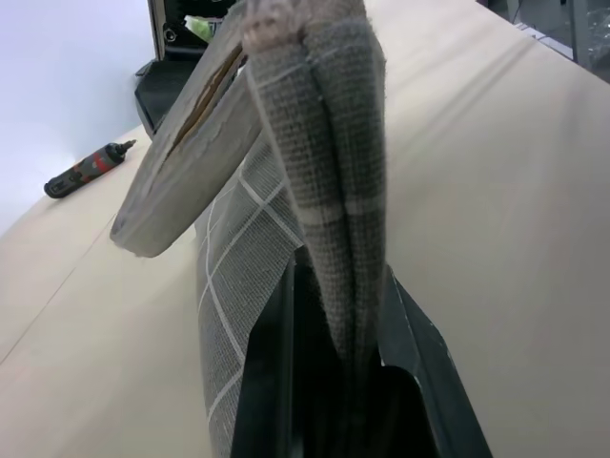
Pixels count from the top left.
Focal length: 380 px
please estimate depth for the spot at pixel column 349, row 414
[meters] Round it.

around 0.06 m

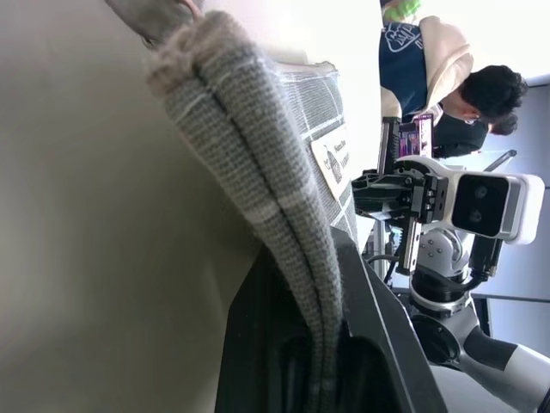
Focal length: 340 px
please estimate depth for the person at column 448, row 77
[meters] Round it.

around 1.00 m

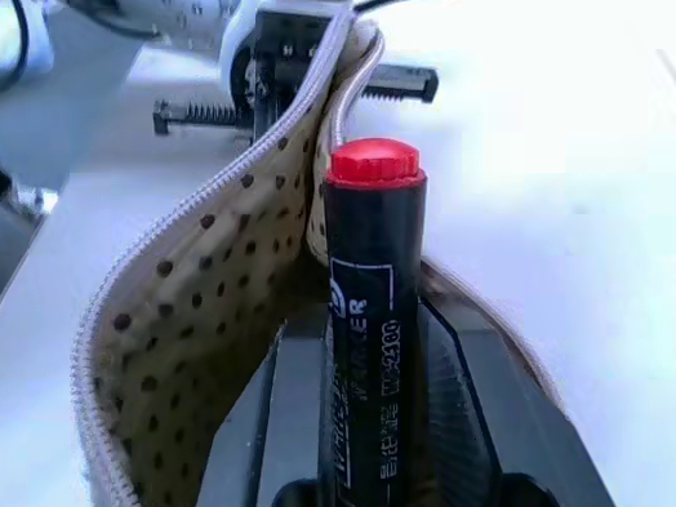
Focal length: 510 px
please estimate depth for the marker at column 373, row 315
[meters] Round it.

around 0.09 m

